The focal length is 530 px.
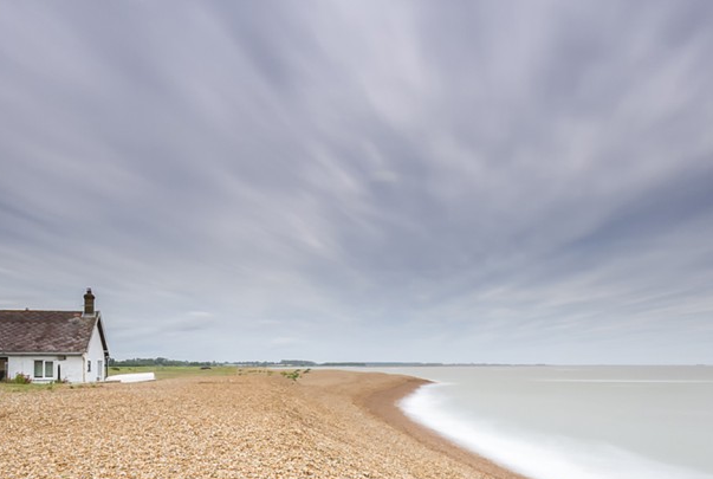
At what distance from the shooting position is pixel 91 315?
40.2 m

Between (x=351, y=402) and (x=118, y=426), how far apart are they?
2395 centimetres

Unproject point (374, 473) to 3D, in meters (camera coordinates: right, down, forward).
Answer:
(0.44, 5.57, 12.43)

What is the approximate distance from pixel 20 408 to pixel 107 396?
15.8ft

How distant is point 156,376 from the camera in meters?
46.1

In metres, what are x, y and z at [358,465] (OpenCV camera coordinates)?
(0.08, 5.64, 13.04)

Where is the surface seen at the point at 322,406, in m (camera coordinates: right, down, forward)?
(-1.80, 9.29, 28.90)

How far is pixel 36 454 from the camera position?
1164 cm

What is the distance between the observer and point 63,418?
16232 millimetres

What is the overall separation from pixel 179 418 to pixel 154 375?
33506mm

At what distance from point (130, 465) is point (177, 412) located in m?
7.67

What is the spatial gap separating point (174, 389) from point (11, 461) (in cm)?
1820

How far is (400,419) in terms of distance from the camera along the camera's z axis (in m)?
31.6

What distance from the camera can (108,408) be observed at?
18.6 m

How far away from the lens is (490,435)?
27.9 metres

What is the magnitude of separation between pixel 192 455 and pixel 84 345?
2937 centimetres

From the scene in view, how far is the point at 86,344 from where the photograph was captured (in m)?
37.1

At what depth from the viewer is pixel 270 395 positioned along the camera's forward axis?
28.2 metres
